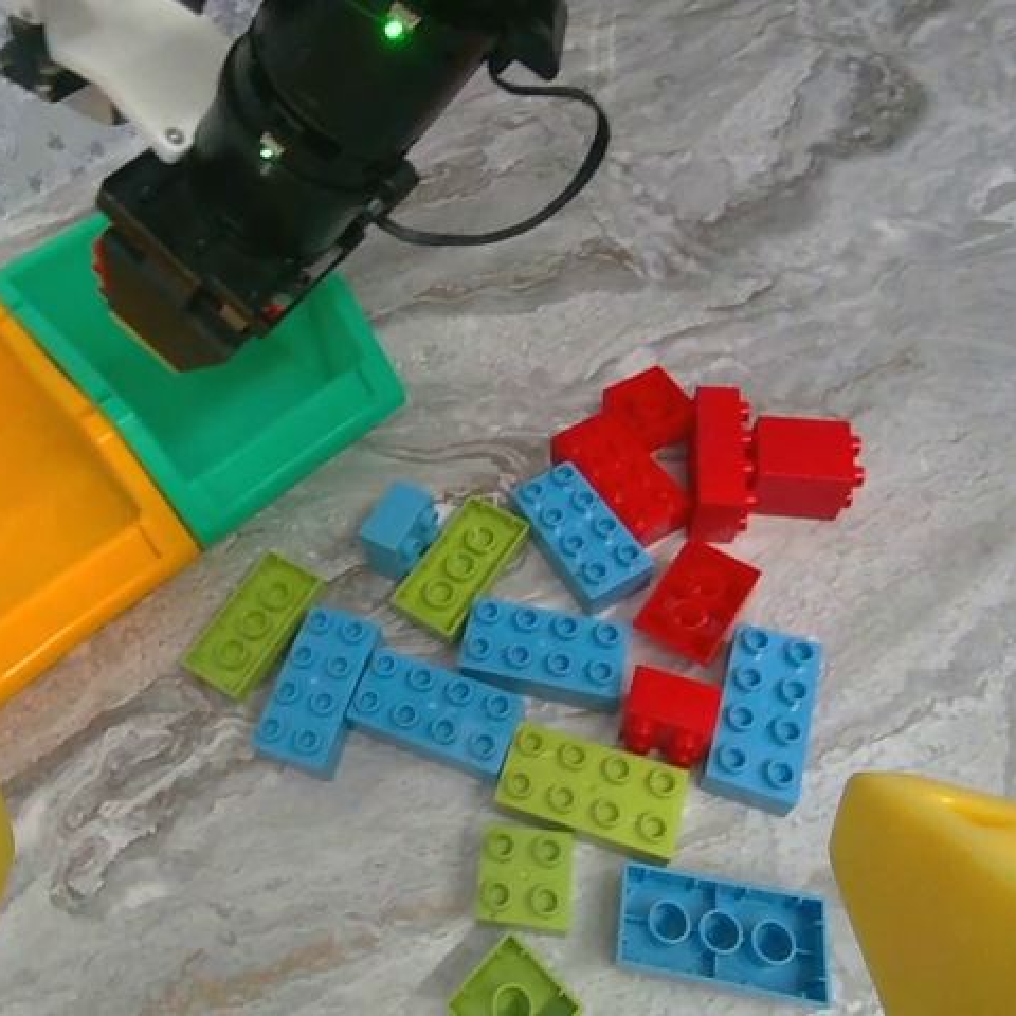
To reach the legos in this image, which way should the containers @ <280, 456> go vertically? Down.
is one of the legos too wide for a gripper opening of 0.7 in? Return a boolean. True
To reach the legos, does the containers @ <280, 456> need to go left or right, judging by the image? Right.
